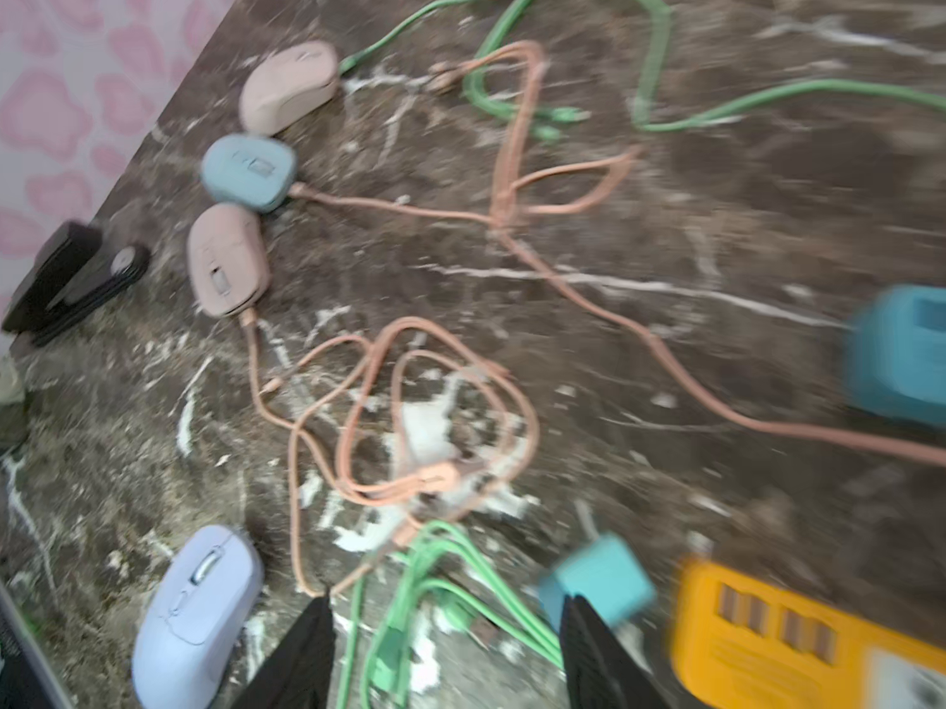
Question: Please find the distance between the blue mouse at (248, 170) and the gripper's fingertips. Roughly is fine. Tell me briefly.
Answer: Close to 15 inches.

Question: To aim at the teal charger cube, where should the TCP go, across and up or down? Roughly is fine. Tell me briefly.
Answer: 3 inches right and 3 inches down in the gripper's frame.

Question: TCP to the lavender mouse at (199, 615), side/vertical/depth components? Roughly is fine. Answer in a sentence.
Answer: The lavender mouse at (199, 615) is 6 inches left, 7 inches down and 4 inches forward.

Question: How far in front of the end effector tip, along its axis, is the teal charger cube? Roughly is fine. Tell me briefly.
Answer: 2 inches ahead.

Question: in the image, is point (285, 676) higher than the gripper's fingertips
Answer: No.

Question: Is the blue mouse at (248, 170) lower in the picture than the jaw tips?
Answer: No.

